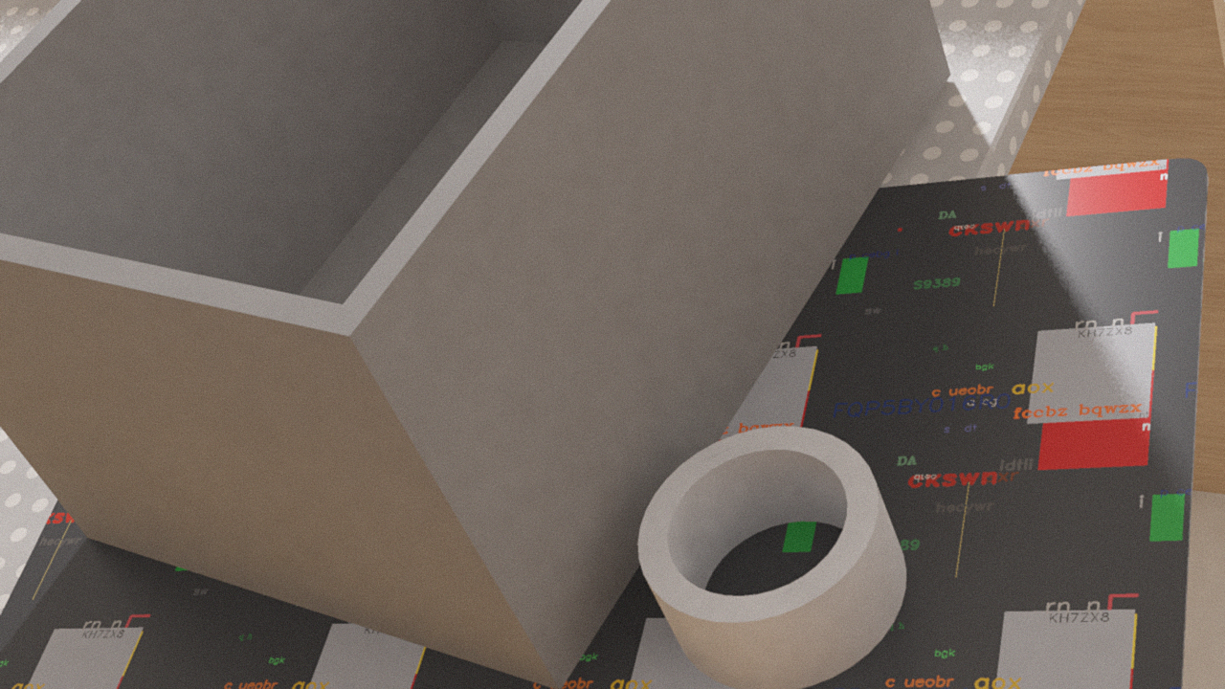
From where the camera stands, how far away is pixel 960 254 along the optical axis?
99.9cm

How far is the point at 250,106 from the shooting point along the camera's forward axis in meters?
1.09

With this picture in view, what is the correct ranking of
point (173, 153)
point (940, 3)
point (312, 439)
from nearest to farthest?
point (312, 439) → point (173, 153) → point (940, 3)

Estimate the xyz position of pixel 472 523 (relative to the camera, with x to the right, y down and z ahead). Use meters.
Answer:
(-0.055, 0.070, 0.827)

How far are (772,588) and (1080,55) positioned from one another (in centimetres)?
62.7

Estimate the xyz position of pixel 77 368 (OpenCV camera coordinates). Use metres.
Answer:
(-0.228, 0.010, 0.904)

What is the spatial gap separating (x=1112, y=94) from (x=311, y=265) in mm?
574

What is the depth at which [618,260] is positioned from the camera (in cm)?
87.8

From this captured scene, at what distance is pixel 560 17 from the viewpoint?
1.20 metres

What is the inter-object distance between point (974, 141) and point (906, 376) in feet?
0.53

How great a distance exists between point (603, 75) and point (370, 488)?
18.9cm

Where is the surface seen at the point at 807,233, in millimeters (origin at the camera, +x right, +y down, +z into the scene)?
(92, -52, 1001)

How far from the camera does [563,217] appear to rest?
0.84 m

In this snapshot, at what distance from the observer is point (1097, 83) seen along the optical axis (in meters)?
1.41

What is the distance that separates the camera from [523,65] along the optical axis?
122.3 centimetres

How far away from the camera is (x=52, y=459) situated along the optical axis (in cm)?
100.6

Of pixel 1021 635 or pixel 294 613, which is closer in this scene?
pixel 1021 635

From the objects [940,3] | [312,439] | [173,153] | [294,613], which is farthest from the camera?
[940,3]

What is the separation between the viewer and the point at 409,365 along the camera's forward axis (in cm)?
78.0

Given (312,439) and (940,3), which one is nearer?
(312,439)

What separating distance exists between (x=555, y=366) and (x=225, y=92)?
0.31 metres

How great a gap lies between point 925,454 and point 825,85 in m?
0.19
